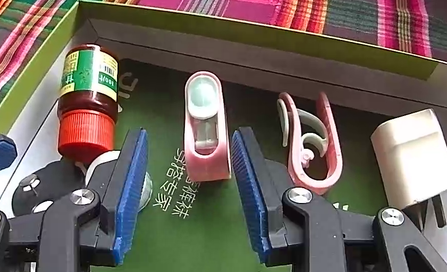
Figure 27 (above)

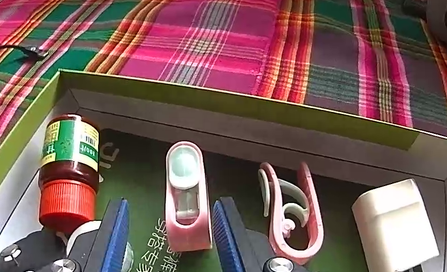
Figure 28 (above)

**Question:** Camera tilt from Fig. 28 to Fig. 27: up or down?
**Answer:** Down

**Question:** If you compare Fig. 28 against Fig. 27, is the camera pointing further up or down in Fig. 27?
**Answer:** Down

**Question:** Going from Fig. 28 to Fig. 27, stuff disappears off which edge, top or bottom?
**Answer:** Top

